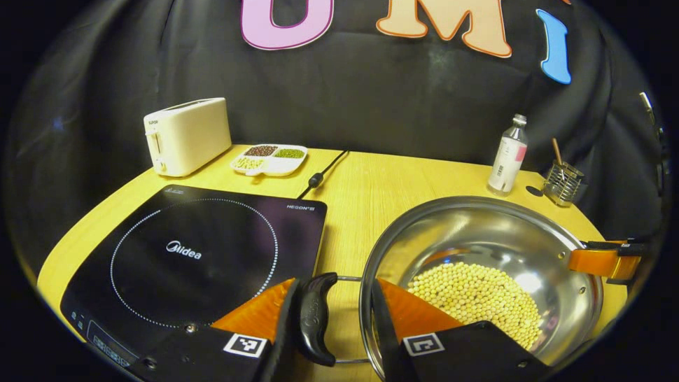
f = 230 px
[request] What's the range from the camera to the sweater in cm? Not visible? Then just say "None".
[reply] None
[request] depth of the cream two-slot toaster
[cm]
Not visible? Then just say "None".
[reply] 38.4 centimeters
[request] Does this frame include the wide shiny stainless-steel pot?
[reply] yep
